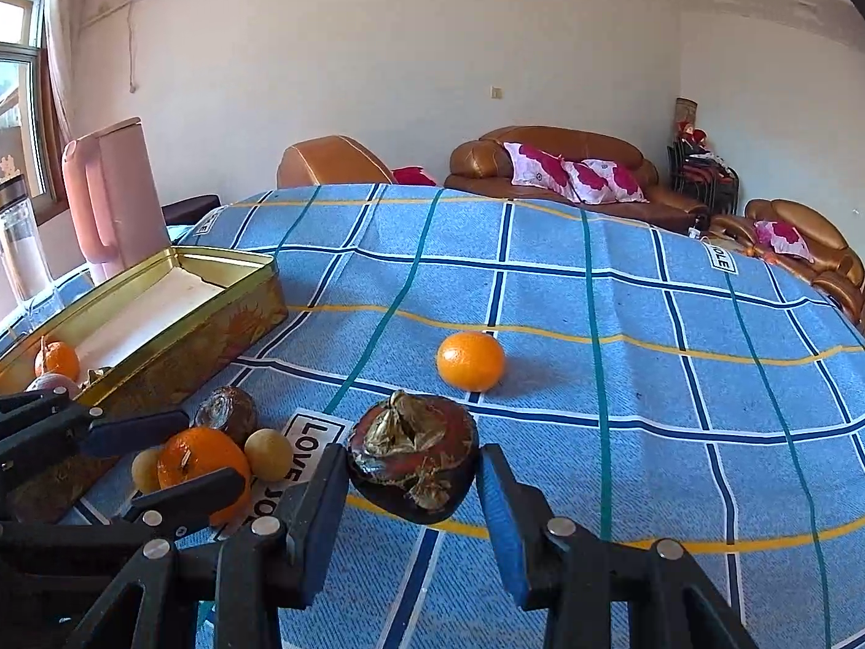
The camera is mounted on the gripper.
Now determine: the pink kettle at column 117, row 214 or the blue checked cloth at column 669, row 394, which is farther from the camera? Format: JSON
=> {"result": "pink kettle"}
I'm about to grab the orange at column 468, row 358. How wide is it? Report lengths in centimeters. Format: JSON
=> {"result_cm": 4.0}
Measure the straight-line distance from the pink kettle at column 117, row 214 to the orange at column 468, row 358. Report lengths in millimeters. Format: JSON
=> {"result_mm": 465}
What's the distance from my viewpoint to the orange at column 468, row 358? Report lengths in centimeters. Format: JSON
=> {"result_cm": 21.3}
